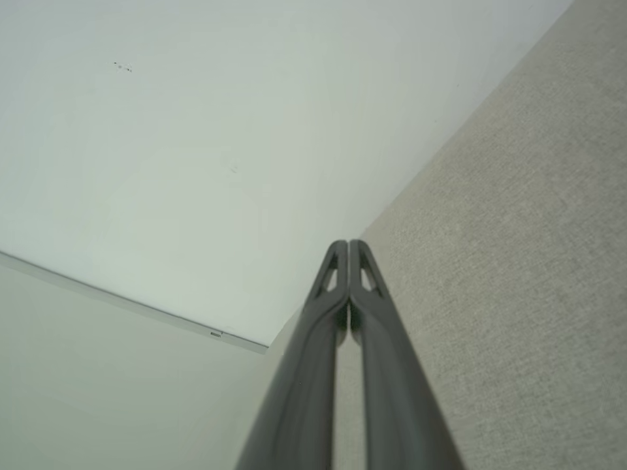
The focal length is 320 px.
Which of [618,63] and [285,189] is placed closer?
[618,63]

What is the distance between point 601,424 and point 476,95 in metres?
0.535

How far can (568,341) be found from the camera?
0.156 m

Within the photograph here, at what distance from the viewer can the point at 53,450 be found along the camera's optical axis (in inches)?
29.74

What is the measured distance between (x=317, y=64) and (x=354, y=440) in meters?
0.543

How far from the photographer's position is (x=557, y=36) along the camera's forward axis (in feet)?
0.894

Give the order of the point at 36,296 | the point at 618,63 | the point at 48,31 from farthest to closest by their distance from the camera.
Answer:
the point at 36,296
the point at 48,31
the point at 618,63

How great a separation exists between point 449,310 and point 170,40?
24.05 inches

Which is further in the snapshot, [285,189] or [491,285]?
[285,189]

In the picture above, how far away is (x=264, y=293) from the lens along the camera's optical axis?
3.102 feet

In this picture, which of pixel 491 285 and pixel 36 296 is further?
pixel 36 296

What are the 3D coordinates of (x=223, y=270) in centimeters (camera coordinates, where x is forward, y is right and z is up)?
(90.5, -24.7, -9.7)

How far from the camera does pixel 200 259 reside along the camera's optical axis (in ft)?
2.910

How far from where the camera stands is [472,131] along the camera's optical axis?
341mm

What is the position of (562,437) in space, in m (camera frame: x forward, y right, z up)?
(0.143, 0.123, -0.101)

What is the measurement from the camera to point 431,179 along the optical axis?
0.381 meters

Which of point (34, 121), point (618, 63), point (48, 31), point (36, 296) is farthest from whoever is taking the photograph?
point (36, 296)

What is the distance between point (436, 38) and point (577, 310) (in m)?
0.486

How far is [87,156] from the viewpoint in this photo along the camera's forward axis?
28.54 inches

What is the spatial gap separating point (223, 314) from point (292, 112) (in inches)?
27.36

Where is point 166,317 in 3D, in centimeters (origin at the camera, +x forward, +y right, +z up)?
(106.8, -47.1, -26.5)

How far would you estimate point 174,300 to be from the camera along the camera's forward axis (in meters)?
1.019

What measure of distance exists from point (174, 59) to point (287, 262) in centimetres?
50.0
